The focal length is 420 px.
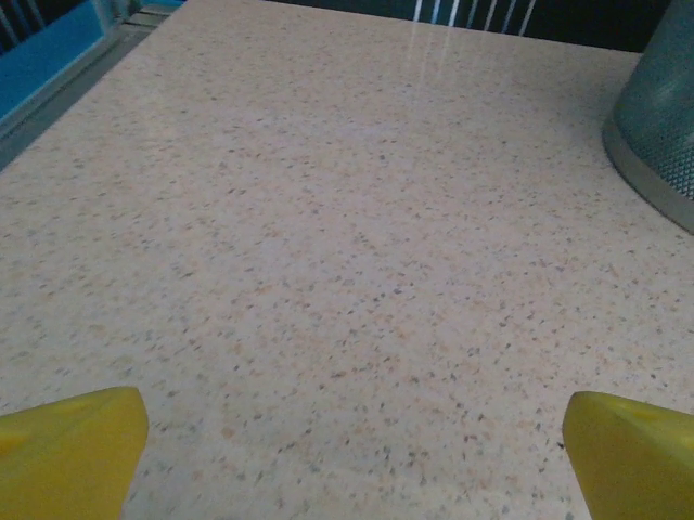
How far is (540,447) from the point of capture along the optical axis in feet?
0.549

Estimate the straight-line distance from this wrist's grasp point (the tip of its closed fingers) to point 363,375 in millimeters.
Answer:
90

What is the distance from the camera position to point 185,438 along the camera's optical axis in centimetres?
15.9

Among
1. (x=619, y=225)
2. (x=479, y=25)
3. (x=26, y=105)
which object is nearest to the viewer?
(x=619, y=225)

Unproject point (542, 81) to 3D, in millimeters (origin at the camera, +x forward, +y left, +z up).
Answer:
(375, -175, 159)

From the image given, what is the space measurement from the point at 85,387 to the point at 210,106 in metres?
0.213

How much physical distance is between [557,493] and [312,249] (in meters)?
0.151

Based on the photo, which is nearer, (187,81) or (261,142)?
(261,142)

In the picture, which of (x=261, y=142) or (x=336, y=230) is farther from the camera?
(x=261, y=142)

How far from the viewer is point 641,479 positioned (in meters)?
0.069

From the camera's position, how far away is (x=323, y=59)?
36.7cm

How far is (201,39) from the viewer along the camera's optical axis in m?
0.375

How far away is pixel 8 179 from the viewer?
241 millimetres

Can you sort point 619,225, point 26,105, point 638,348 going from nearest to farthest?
1. point 638,348
2. point 619,225
3. point 26,105

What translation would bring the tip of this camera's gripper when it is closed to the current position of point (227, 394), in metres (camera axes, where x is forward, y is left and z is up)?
(0.078, 0.050, -0.021)

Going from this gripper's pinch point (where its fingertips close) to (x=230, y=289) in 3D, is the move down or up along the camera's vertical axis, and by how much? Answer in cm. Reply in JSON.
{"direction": "up", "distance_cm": 2.0}

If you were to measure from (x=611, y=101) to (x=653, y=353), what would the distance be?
25.7cm

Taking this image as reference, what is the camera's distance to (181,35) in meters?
0.378

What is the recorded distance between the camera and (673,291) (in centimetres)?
22.6

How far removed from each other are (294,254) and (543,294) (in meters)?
0.132

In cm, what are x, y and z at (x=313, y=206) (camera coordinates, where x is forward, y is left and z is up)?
(24.7, 1.9, 3.1)

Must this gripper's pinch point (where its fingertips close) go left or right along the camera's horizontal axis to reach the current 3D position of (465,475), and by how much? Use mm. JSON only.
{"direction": "right", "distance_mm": 44}

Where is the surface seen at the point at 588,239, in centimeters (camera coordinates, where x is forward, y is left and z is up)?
(24.7, -14.2, 1.1)

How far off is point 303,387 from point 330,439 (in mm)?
24

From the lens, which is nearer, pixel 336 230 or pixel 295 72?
pixel 336 230

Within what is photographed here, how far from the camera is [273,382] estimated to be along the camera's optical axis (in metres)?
0.176
